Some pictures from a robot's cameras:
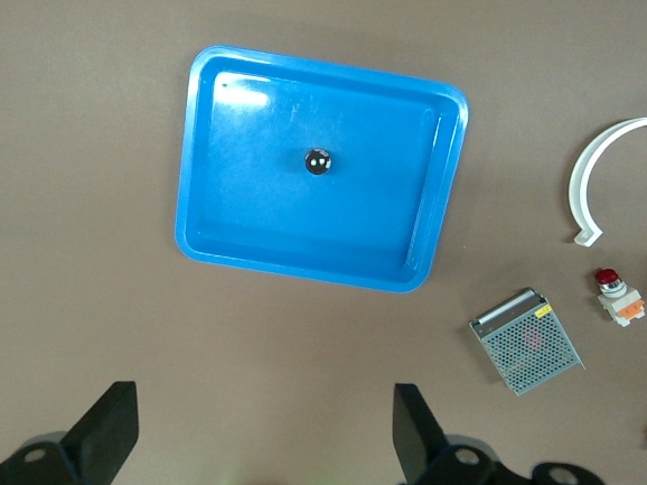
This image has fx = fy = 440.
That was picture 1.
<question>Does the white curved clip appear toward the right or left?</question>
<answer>right</answer>
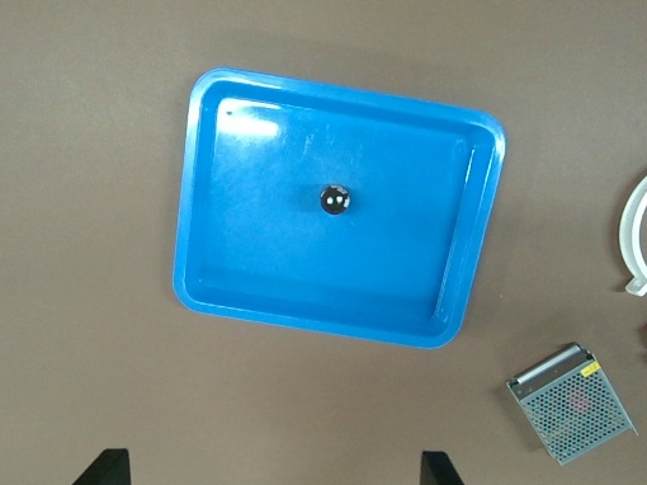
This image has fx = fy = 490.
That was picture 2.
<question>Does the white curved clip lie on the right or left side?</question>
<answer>right</answer>
